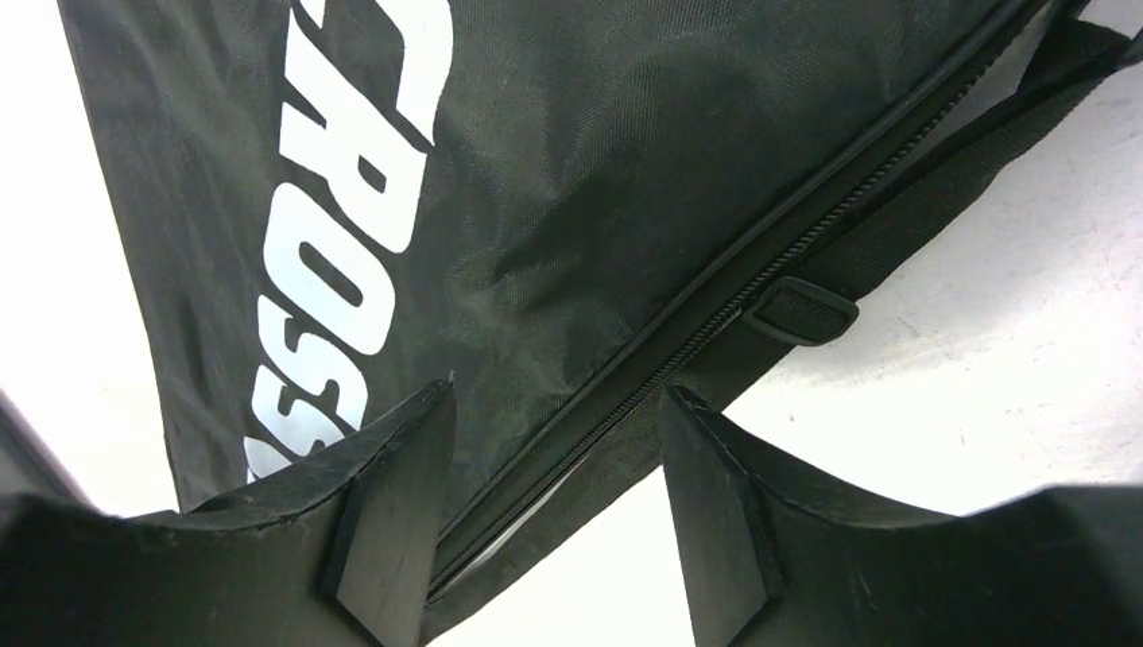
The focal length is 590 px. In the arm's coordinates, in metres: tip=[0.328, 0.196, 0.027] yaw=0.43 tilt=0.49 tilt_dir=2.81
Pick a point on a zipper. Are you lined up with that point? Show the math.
Zipper: pixel (736, 303)
Going straight down, the gripper lands at: (580, 355)
Error right in the image: about 0.039 m
Error up in the image: about 0.026 m
Image right, in the arm's axes = (cos(yaw), sin(yaw)) = (cos(0.43), sin(0.43)) = (0.909, 0.417)
Image up, in the arm's axes = (-sin(yaw), cos(yaw)) = (-0.417, 0.909)
Move = error right * image right + error up * image up = 0.039 * (0.909, 0.417) + 0.026 * (-0.417, 0.909) = (0.025, 0.040) m
Goal = tip + move = (0.328, 0.196) + (0.025, 0.040) = (0.353, 0.236) m
Length of the move = sqrt(0.025^2 + 0.040^2) = 0.047 m
Lined up (within 0.02 m)? 0.047 >= 0.02, so no
